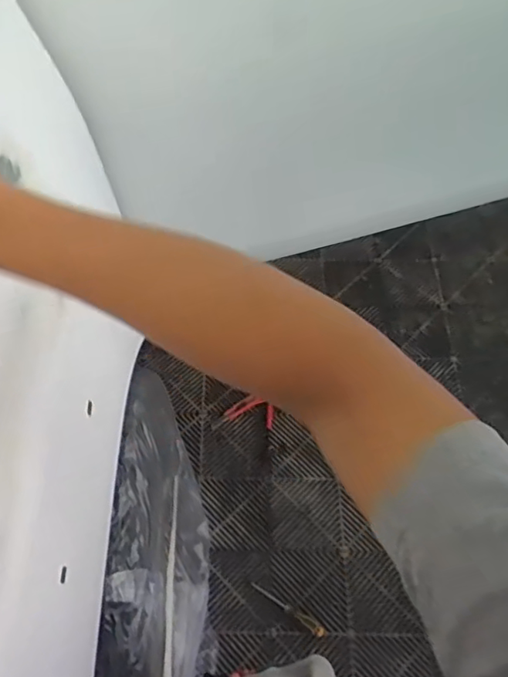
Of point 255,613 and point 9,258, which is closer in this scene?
point 9,258

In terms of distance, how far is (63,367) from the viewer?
20.86 inches

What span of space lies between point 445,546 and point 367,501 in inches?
1.91

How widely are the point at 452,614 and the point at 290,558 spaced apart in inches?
54.11

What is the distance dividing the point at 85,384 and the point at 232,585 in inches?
44.81

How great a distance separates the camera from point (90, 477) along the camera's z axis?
0.560m

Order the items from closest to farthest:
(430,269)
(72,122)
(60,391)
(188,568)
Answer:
1. (60,391)
2. (72,122)
3. (188,568)
4. (430,269)

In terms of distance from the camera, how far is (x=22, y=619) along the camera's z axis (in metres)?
0.427

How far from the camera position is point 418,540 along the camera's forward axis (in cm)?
26.5

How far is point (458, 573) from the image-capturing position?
25.2 cm

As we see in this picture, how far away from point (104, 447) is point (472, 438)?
0.421m

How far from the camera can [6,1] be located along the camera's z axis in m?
0.571

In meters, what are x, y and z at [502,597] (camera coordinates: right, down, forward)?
(0.106, 0.110, 0.238)

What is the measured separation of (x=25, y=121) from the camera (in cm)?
55.7

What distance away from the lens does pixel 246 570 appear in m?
1.529

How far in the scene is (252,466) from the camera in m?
1.637

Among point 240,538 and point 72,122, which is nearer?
point 72,122

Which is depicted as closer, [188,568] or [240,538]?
[188,568]

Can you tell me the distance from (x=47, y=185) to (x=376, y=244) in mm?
1768

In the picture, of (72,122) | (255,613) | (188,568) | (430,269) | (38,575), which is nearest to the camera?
(38,575)

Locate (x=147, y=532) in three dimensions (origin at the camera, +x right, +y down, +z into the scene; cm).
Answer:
(-15.7, 28.5, 81.1)

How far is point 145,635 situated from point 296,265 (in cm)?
148.7

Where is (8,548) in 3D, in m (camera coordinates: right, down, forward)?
(-0.193, 0.165, 0.428)
